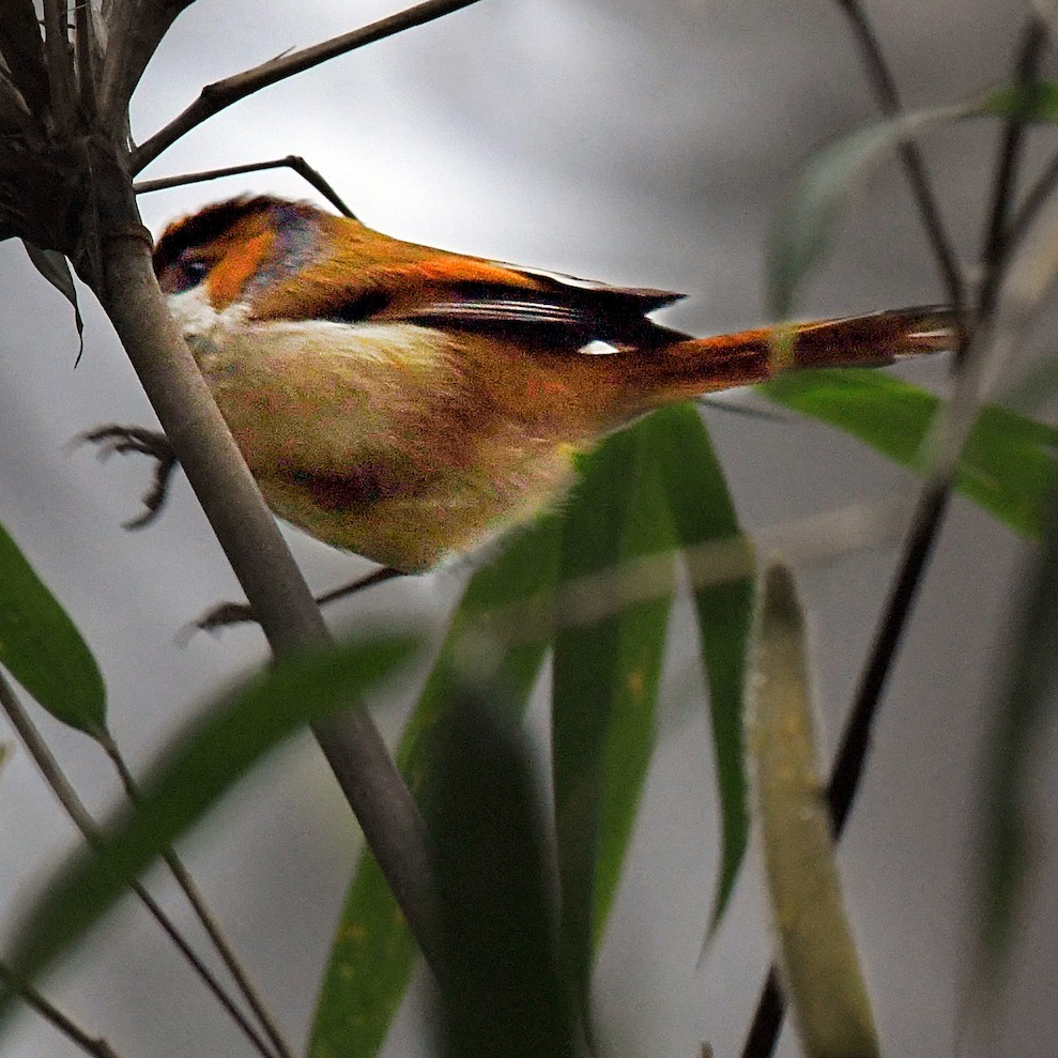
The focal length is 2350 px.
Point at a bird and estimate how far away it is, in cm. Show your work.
Pixel: (442, 367)
Edge pixels: (95, 431), (949, 348)
Size in pixels = √((949 - 95)² + (431 - 348)²) = 858 px
Real size ≈ 10.7 cm
Depth = focal length · real size / size in pixels = 2350 · 10.7 / 858 = 29.3 cm
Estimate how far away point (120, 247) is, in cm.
22.4
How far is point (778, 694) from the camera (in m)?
0.188
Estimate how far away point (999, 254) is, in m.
0.184
